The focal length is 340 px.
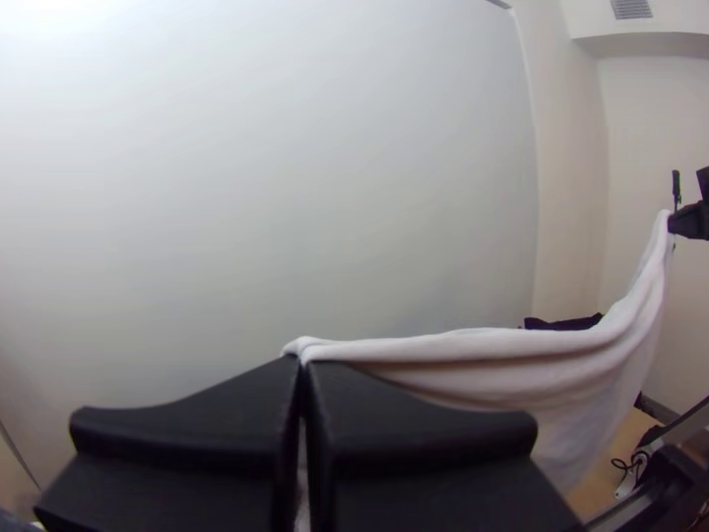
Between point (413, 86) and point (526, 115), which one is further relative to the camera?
point (526, 115)

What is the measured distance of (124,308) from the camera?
58.9 cm

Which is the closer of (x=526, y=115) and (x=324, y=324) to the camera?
(x=324, y=324)

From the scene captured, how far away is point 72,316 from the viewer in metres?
0.532

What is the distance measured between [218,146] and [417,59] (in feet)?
1.918

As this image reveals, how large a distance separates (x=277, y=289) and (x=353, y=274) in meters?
0.190

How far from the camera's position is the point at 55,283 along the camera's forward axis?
50.4 cm

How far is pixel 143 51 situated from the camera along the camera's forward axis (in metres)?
0.501

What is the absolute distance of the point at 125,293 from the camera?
586mm

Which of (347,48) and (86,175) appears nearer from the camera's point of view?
(86,175)

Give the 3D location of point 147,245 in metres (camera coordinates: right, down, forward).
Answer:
(-0.415, -0.043, 0.595)

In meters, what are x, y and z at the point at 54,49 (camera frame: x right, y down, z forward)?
(-0.609, -0.481, 0.393)

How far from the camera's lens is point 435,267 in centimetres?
94.8

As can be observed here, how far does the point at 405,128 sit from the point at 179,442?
0.884 m

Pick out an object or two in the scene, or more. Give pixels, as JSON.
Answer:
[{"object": "shirt", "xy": [483, 346]}]

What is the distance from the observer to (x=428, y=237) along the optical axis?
91.5 centimetres

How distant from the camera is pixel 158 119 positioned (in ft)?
1.819

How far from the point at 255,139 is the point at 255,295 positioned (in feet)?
1.110
